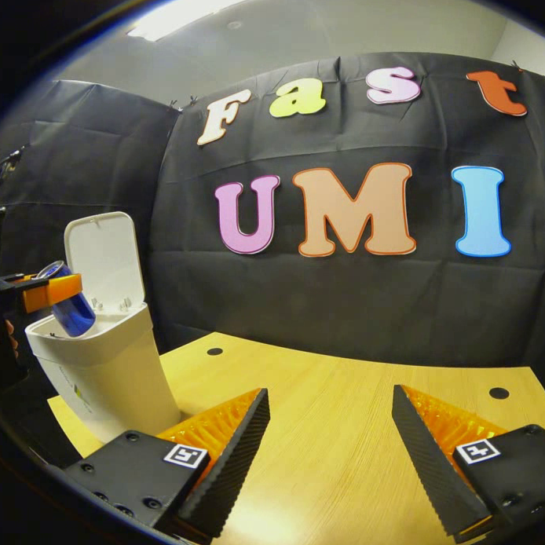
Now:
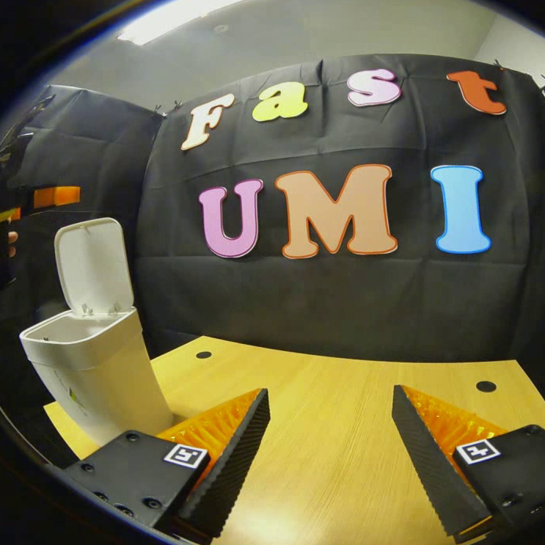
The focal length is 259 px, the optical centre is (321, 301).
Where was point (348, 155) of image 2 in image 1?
[367, 153]
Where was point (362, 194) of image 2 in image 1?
[381, 193]
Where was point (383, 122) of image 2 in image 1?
[403, 121]
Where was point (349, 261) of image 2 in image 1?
[366, 260]
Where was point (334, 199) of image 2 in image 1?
[352, 197]
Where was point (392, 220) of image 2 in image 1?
[411, 220]
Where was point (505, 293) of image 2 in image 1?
[523, 298]
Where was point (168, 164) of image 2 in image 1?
[183, 159]
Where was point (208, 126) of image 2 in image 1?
[225, 122]
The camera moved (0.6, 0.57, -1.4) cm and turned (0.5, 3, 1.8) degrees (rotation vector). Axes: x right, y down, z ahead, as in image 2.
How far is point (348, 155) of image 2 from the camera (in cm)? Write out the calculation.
Match in image 1: (367, 153)
Lens distortion: too large to triangulate
Depth by eye ~ 70.1 cm
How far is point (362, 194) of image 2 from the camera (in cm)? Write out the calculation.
Match in image 1: (381, 193)
Lens distortion: too large to triangulate
Depth by eye ~ 70.8 cm
